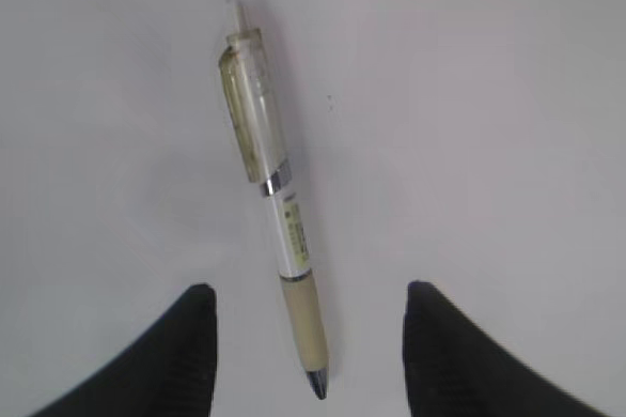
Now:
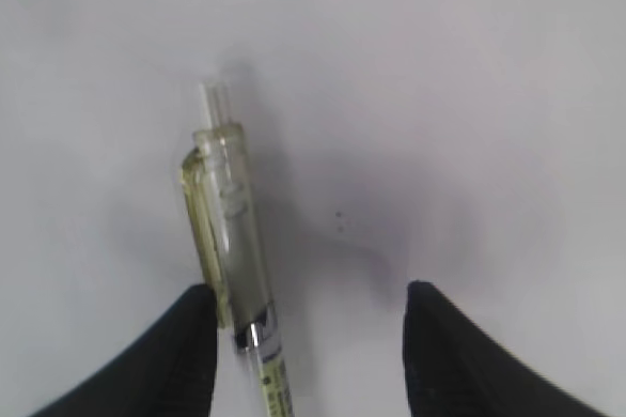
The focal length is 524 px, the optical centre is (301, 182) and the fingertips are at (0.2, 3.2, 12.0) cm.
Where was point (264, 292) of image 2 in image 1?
[281, 152]
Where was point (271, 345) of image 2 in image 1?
[289, 190]
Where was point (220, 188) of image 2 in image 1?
[248, 74]
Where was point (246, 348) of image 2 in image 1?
[271, 193]
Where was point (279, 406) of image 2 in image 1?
[296, 234]
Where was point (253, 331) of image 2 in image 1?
[274, 179]
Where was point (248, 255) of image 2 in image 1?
[269, 124]
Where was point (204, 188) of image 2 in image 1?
[236, 76]
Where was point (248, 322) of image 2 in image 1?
[271, 173]
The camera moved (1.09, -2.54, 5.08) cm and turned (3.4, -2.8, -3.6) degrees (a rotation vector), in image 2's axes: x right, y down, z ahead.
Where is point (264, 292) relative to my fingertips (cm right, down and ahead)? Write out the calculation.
Same point in image 1: (281, 152)
Lens distortion: small
Without the rotation = (281, 152) rotated by (-3.4, 2.8, 3.6) degrees = (308, 183)
Parallax in y = 183 - 292 = -109 px
Pixels from centre = 183 - 182 = 1 px
Depth = (focal length × move down - pixels from centre × move ahead) / parallax = (524 × (-2.54) - 1 × 5.08) / (-109) = (-1330.96 - 5.08) / (-109) = -1336.04 / (-109) = 12.3 cm
Right of the camera = (x - centre x) × depth / focal length = (264 - 301) × 12.3 / 524 = -0.9 cm
Down from the camera = (y - centre y) × depth / focal length = (292 - 182) × 12.3 / 524 = 2.6 cm
Offset = (right, down, depth) - fingertips = (-0.9, 2.6, 12.3) - (0.2, 3.2, 12.0) = (-1.1, -0.6, 0.3) cm
Would the fingertips close on that exact spot? yes
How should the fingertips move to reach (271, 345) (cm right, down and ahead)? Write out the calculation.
Same point in image 1: (289, 190)
Lens distortion: small
Without the rotation = (289, 190) rotated by (-3.4, 2.8, 3.6) degrees = (313, 221)
Parallax in y = 221 - 345 = -124 px
Pixels from centre = 221 - 182 = 39 px
Depth = (focal length × move down - pixels from centre × move ahead) / parallax = (524 × (-2.54) - 39 × 5.08) / (-124) = (-1330.96 - 198.12) / (-124) = -1529.08 / (-124) = 12.3 cm
Right of the camera = (x - centre x) × depth / focal length = (271 - 301) × 12.3 / 524 = -0.7 cm
Down from the camera = (y - centre y) × depth / focal length = (345 - 182) × 12.3 / 524 = 3.8 cm
Offset = (right, down, depth) - fingertips = (-0.7, 3.8, 12.3) - (0.2, 3.2, 12.0) = (-0.9, 0.6, 0.3) cm
Would the fingertips close on that exact spot? yes
